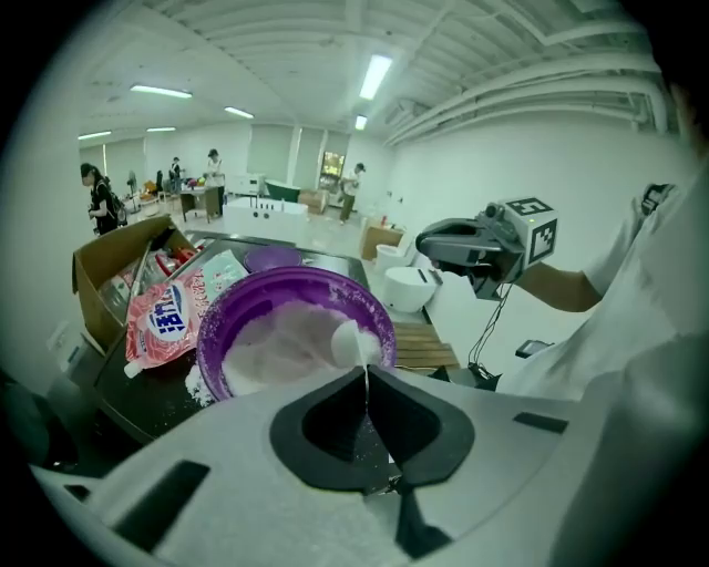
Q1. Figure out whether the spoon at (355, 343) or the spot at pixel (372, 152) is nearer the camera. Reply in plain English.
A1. The spoon at (355, 343), it seems.

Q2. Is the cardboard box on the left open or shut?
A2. The cardboard box is open at the top.

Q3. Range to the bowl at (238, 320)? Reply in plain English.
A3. That's 156 mm.

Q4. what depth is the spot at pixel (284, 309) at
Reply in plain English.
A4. Roughly 196 mm.

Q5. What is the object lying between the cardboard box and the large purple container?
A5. It is a pink plastic bag with blue and white lettering.

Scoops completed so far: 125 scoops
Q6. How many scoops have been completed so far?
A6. 125 scoops

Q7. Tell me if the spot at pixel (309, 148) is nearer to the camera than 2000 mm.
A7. no

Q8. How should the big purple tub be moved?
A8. Keep it level so the powder doesn't spill.

